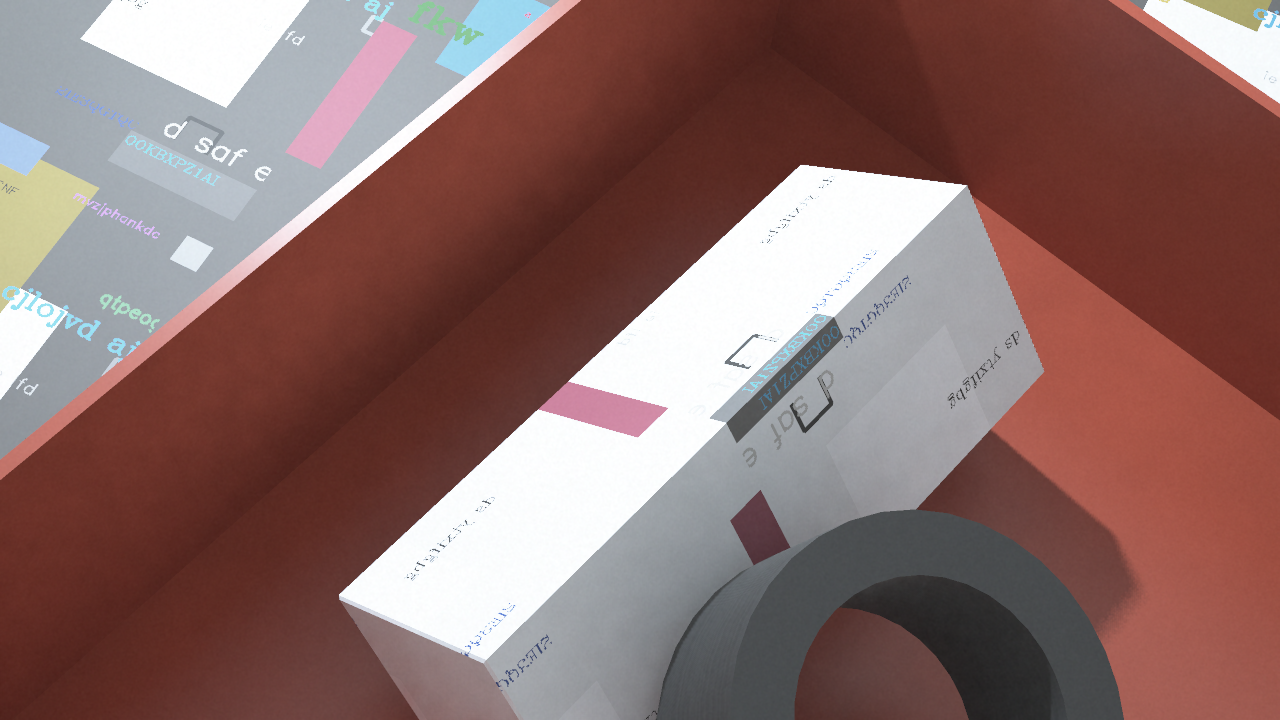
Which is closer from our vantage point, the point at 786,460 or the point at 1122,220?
the point at 786,460

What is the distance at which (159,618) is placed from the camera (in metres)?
0.64

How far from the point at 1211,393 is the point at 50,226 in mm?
374

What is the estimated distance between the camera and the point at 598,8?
0.63m

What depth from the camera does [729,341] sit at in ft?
2.01

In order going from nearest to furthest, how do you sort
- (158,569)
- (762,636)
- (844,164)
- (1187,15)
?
(762,636)
(158,569)
(844,164)
(1187,15)

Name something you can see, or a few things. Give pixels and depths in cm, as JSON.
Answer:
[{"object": "box", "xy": [705, 451], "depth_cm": 57.7}]

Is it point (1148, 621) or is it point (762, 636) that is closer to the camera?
point (762, 636)

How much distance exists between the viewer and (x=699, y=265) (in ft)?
2.14

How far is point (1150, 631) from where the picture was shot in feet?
2.18

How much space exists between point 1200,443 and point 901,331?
13.7 centimetres

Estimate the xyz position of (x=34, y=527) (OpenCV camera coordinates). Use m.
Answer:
(-0.153, 0.042, 0.561)

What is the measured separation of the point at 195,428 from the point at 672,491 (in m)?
0.13

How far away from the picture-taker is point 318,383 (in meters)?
0.64

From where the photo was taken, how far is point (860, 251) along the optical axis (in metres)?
0.62

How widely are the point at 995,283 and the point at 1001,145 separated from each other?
0.09m

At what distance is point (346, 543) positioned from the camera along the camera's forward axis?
2.161ft

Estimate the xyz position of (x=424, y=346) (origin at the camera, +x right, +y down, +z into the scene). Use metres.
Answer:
(-0.067, -0.004, 0.689)
